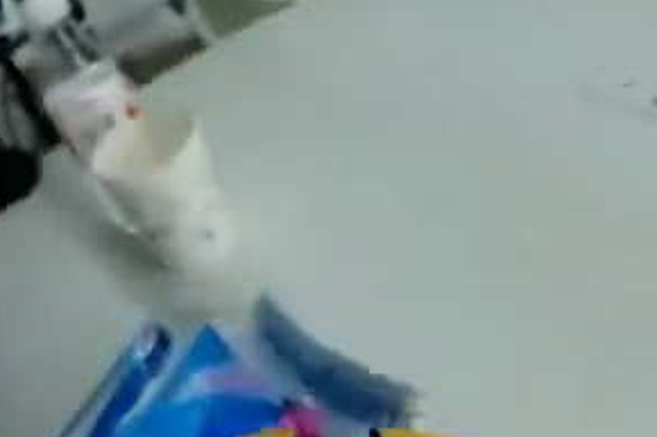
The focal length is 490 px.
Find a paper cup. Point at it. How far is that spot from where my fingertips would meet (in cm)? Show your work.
Where the fingertips would meet: at (355, 416), depth ≈ 12.8 cm
Paper cup: at (184, 193), depth ≈ 24.7 cm
Ahead = object depth − fingertip depth = 24.7 − 12.8 = 11.9 cm
Right of the fingertips ≈ -7.9 cm
Down from the fingertips ≈ -6.9 cm
Straight-line distance = √(ahead² + right² + down²) = √(11.9² + (-7.9)² + (-6.9)²) = 15.9 cm
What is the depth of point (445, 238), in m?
0.257
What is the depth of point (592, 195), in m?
0.251
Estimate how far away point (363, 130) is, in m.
0.355
